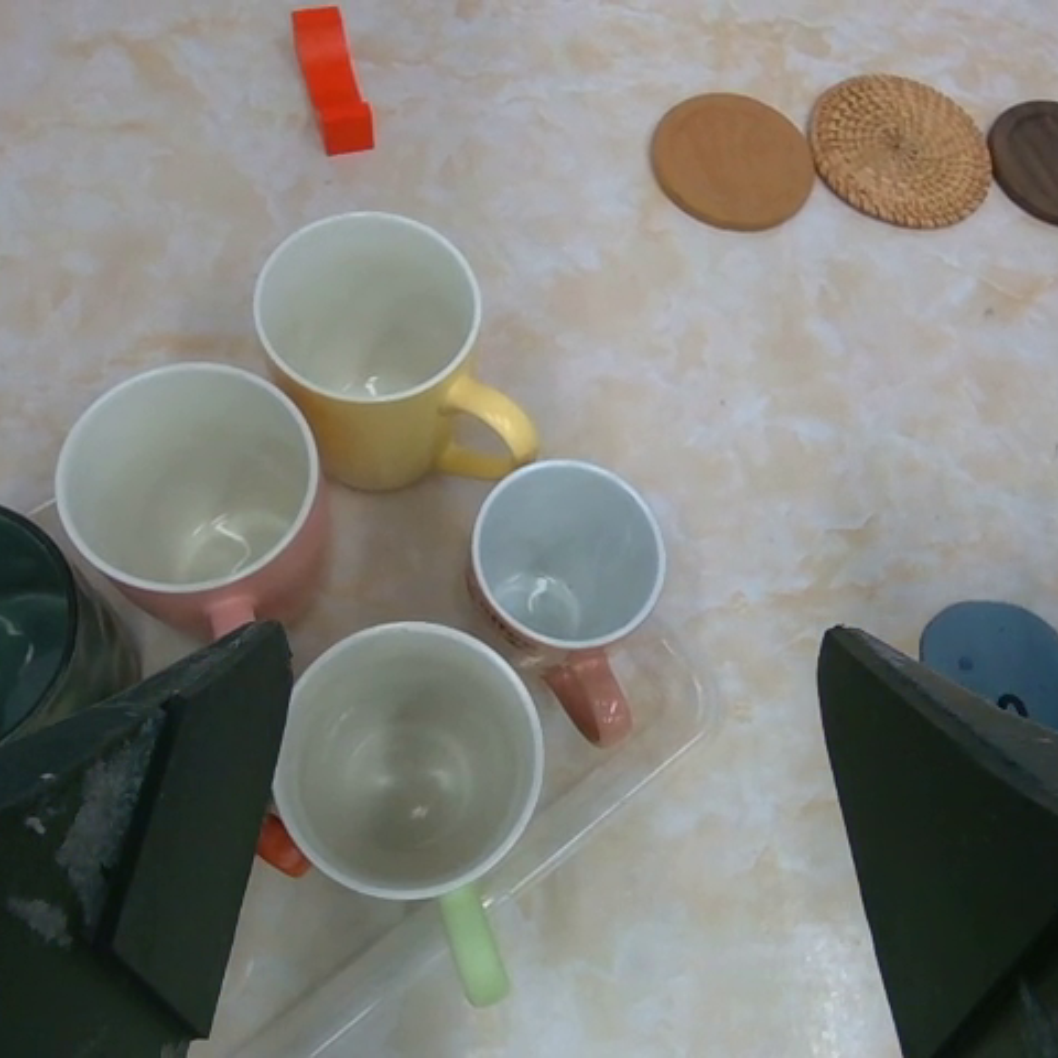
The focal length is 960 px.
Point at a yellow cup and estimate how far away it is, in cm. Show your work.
Pixel: (371, 331)
Endpoints: (330, 218), (431, 469)
Apparent span = √((431 - 330)² + (469 - 218)²) = 271 px
Actual span ≈ 10.8 cm
Depth = focal length × actual span / apparent span = 960 × 10.8 / 271 = 38.3 cm
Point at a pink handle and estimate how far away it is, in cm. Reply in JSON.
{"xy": [594, 699], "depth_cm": 33.3}
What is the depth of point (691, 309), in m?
0.48
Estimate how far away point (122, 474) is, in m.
0.33
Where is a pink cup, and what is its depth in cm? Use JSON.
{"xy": [190, 492], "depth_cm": 37.9}
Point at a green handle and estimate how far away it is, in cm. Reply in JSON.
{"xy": [474, 951], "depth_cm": 28.0}
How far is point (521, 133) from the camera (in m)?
0.51
